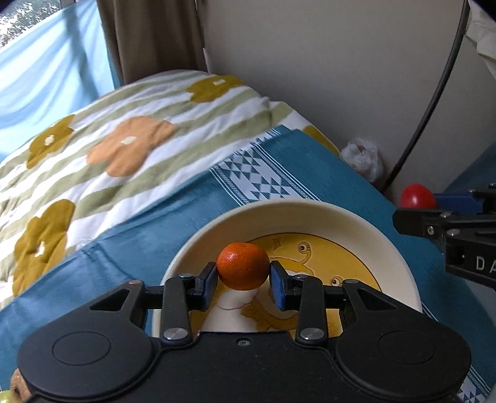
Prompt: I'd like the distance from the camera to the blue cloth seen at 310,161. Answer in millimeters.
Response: 266 millimeters

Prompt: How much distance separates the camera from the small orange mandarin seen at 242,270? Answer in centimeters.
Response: 13.4 centimeters

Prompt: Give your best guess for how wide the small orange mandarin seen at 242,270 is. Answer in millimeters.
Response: 32 millimeters

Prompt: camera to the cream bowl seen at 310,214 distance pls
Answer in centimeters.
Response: 19.9 centimeters

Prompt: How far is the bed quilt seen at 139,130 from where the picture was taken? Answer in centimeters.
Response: 65.5 centimeters

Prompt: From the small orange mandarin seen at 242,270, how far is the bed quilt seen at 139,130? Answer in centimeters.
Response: 68.9 centimeters

